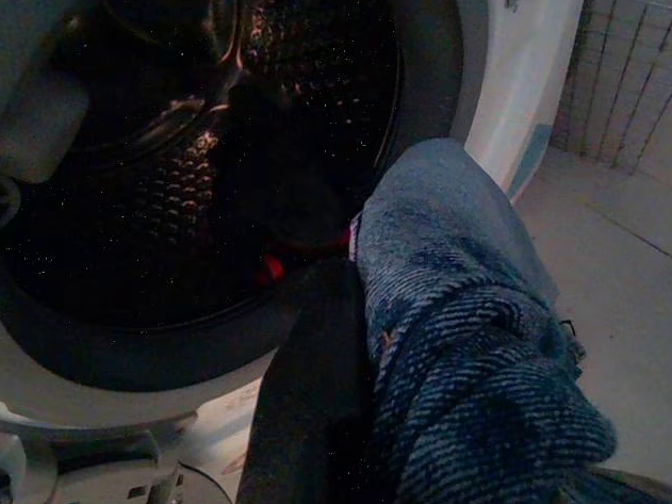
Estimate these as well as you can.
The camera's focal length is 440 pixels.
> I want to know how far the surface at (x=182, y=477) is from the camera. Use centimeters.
31.7
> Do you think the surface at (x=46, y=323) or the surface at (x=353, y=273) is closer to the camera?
surface at (x=353, y=273)
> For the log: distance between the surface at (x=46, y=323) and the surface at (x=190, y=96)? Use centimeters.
48.9
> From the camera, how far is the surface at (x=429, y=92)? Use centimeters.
34.1
